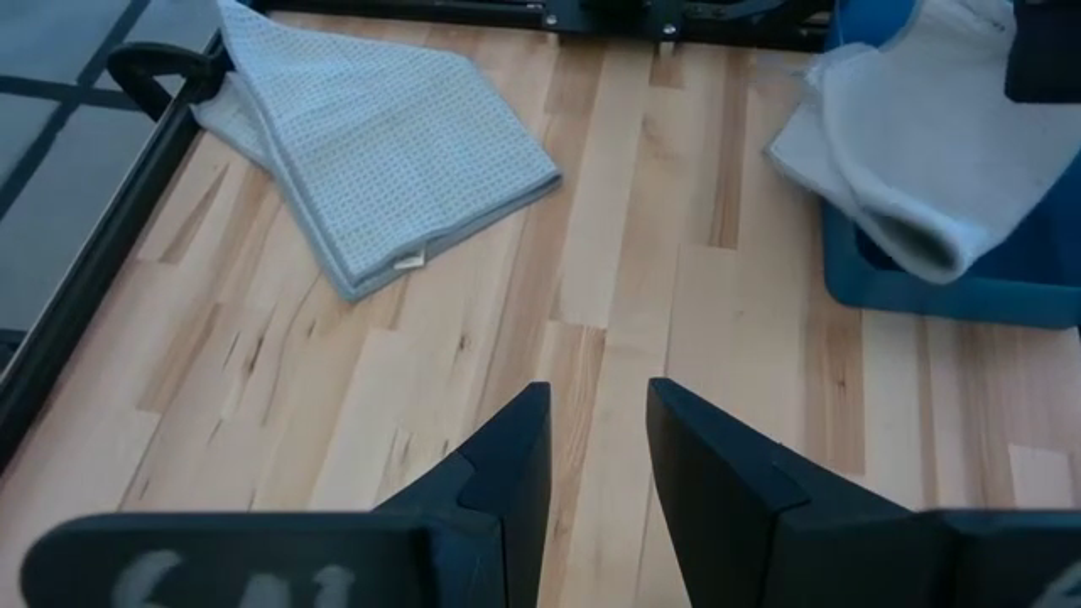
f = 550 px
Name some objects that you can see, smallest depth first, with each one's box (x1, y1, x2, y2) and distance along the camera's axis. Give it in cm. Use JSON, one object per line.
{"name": "white towel", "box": [769, 0, 1081, 284], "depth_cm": 33.1}
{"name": "blue plastic bin", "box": [823, 0, 1081, 329], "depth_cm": 39.2}
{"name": "white towel", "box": [196, 0, 559, 301], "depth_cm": 47.3}

